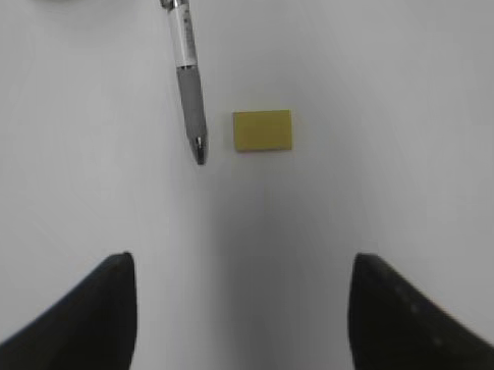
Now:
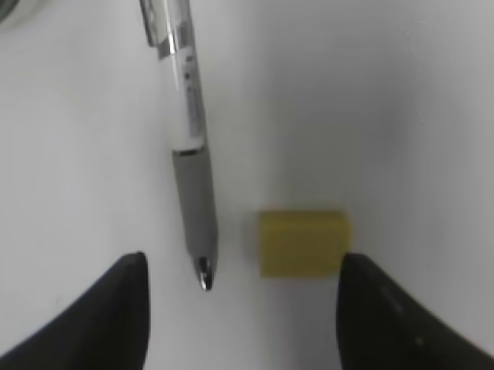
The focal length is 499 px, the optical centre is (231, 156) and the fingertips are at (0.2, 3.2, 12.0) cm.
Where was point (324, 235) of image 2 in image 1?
[277, 121]
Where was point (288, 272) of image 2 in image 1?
[256, 146]
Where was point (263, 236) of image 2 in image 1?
[238, 126]
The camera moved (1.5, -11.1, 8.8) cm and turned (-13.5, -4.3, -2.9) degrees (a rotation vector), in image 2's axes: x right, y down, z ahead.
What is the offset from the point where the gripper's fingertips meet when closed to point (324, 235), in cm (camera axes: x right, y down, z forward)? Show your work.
In image 1: (277, 121)
Lens distortion: small
Without the rotation = (277, 121) rotated by (13.5, 4.3, 2.9) degrees = (323, 1)
Parallax in y = 1 − 235 = -234 px
Pixels from centre = 1 − 156 = -155 px
Depth = (focal length × move down − pixels from centre × move ahead) / parallax = (499 × (-11.1) − (-155) × 8.8) / (-234) = (-5538.9 − (-1364)) / (-234) = -4174.9 / (-234) = 17.8 cm
Right of the camera = (x − centre x) × depth / focal length = (324 − 231) × 17.8 / 499 = 3.3 cm
Down from the camera = (y − centre y) × depth / focal length = (235 − 156) × 17.8 / 499 = 2.8 cm
Offset = (right, down, depth) − fingertips = (3.3, 2.8, 17.8) − (0.2, 3.2, 12.0) = (3.1, -0.4, 5.8) cm
Between the fingers? no
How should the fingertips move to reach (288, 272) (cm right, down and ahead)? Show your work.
In image 1: (256, 146)
Lens distortion: small
Without the rotation = (256, 146) rotated by (13.5, 4.3, 2.9) degrees = (299, 27)
Parallax in y = 27 − 272 = -245 px
Pixels from centre = 27 − 156 = -129 px
Depth = (focal length × move down − pixels from centre × move ahead) / parallax = (499 × (-11.1) − (-129) × 8.8) / (-245) = (-5538.9 − (-1135.2)) / (-245) = -4403.7 / (-245) = 18.0 cm
Right of the camera = (x − centre x) × depth / focal length = (288 − 231) × 18.0 / 499 = 2.1 cm
Down from the camera = (y − centre y) × depth / focal length = (272 − 156) × 18.0 / 499 = 4.2 cm
Offset = (right, down, depth) − fingertips = (2.1, 4.2, 18.0) − (0.2, 3.2, 12.0) = (1.9, 1.0, 6.0) cm
Between the fingers? no
